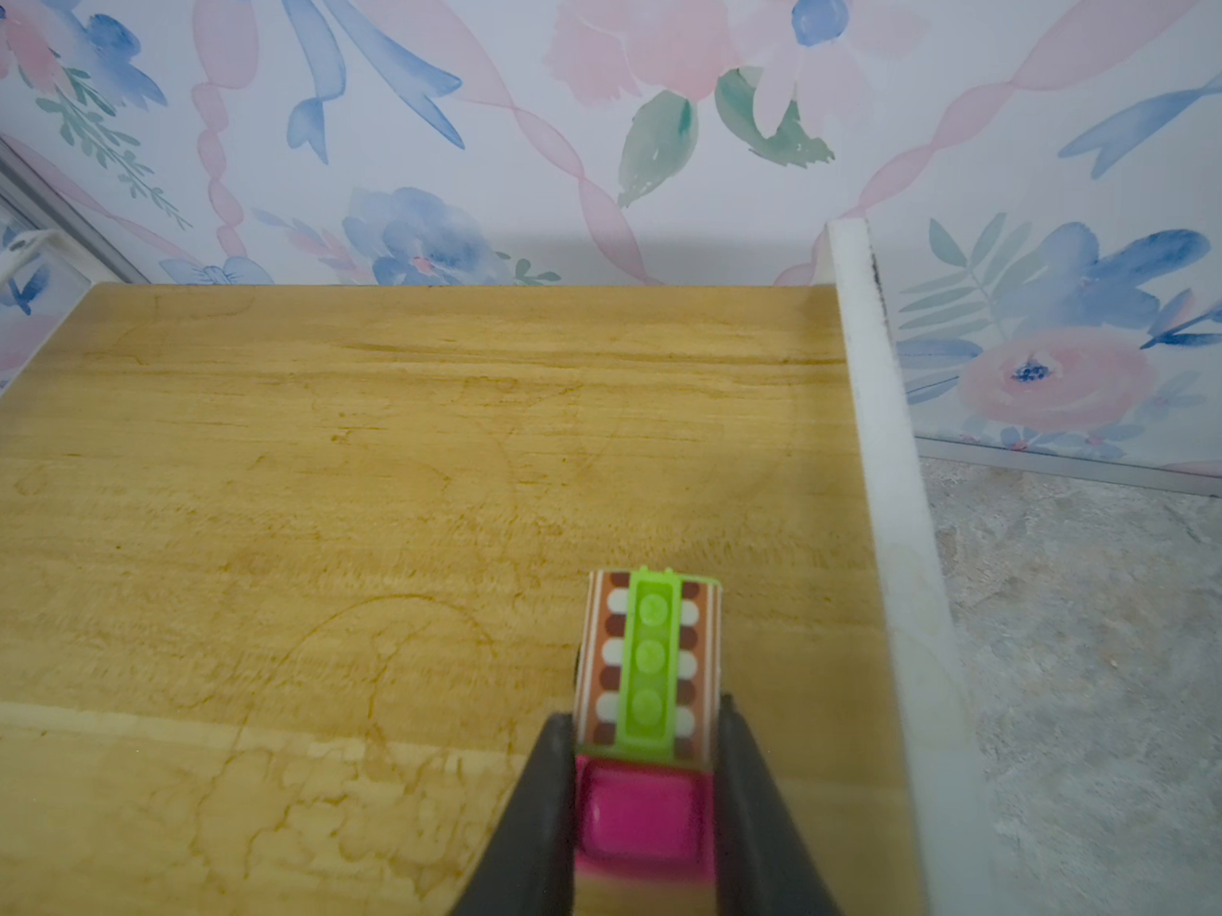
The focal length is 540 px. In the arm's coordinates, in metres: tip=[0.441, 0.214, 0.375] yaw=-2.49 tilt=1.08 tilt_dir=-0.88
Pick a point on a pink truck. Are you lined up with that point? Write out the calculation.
Pink truck: pixel (649, 656)
Spot straight below the gripper: (636, 743)
Offset right in the picture ~ 0.003 m
Offset up in the picture ~ 0.012 m
Picture right, in the arm's axes = (cos(yaw), sin(yaw)) = (cos(-2.49), sin(-2.49)) = (-0.795, -0.606)
Picture up, in the arm's axes = (-sin(yaw), cos(yaw)) = (0.606, -0.795)
Move = offset right * picture right + offset up * picture up = 0.003 * (-0.795, -0.606) + 0.012 * (0.606, -0.795) = (0.005, -0.011) m
New position = tip + move = (0.441, 0.214) + (0.005, -0.011) = (0.446, 0.203) m
Distance to move = sqrt(0.005**2 + (-0.011)**2) = 0.012 m
Lined up (within 0.02 m)? 0.012 < 0.02, so yes
